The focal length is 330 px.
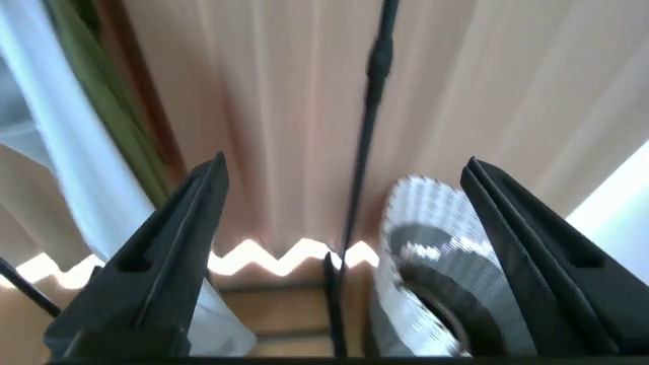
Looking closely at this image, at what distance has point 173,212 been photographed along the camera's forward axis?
12.7cm

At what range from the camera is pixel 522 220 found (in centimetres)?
12.6

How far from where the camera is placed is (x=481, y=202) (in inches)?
6.03

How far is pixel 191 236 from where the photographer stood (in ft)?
0.409

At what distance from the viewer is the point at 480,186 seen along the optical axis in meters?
0.156

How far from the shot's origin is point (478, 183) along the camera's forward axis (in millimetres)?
158
